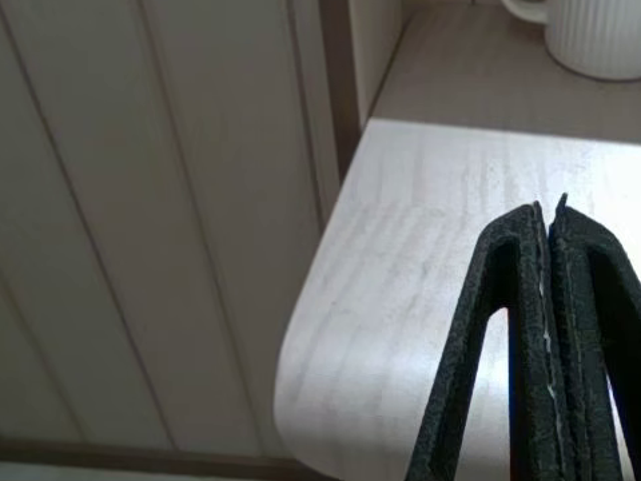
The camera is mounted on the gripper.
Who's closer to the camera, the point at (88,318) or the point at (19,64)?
The point at (19,64)

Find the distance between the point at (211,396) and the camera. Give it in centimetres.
109.1 centimetres

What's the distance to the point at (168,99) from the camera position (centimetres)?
77.8 centimetres

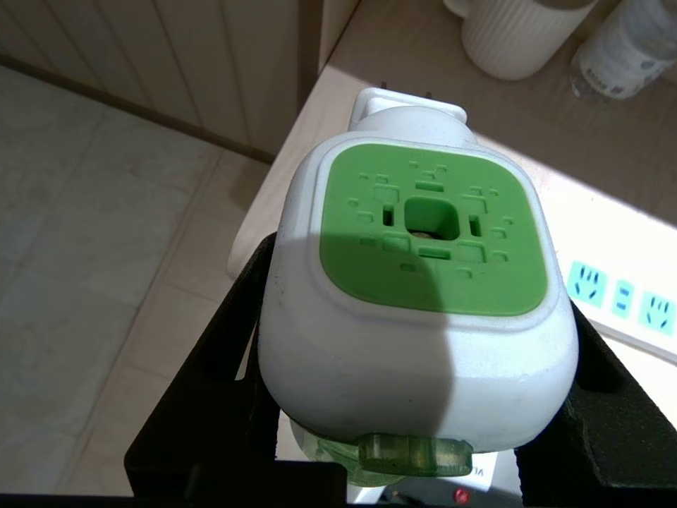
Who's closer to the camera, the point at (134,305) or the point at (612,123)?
The point at (612,123)

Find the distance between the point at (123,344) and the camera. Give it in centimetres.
104.6 centimetres

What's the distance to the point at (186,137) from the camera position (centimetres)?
115.6 centimetres

